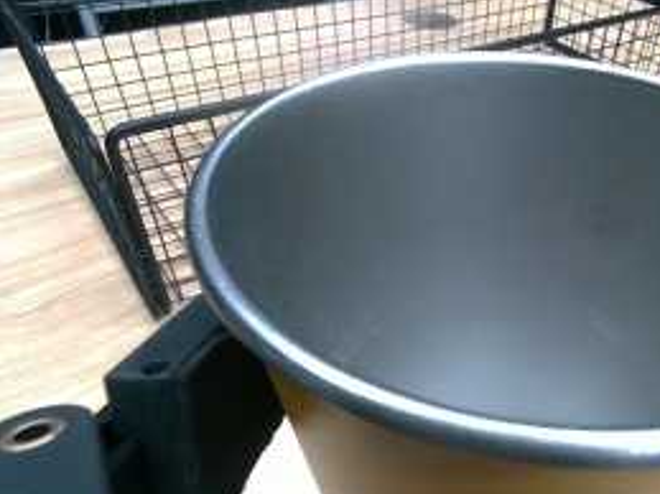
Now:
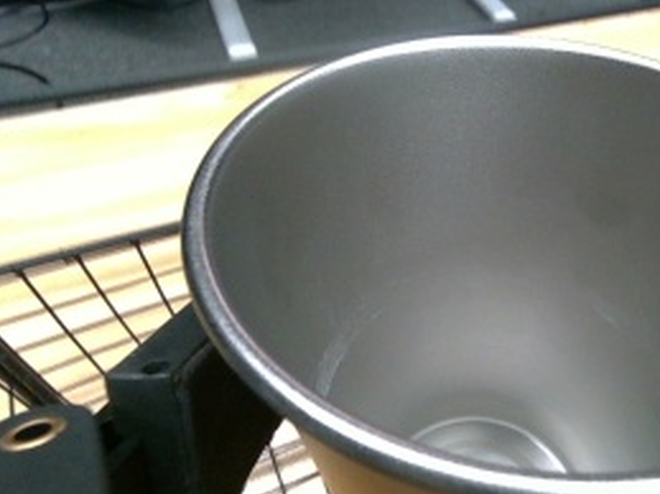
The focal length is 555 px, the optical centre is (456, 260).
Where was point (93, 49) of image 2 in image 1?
out of view
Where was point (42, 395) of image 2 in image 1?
[62, 118]
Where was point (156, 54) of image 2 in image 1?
hidden
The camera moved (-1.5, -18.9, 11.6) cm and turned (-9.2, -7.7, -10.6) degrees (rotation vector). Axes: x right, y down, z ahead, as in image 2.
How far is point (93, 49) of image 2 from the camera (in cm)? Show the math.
In image 1: out of view, so can't triangulate
Estimated depth ~ 135.3 cm
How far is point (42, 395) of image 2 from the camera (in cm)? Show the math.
In image 1: (62, 118)
Lens distortion: small
Corrected for the turn = (62, 118) rotated by (9.2, 7.7, 10.6) degrees = (183, -30)
Disparity in y = -30 - 395 = -425 px
Pixels from centre = -30 - 260 = -290 px
Depth = (focal length * move down - pixels from centre * move ahead) / disparity = (555 * (-18.9) - (-290) * 11.6) / (-425) = (-10489.5 - (-3364)) / (-425) = -7125.5 / (-425) = 16.8 cm
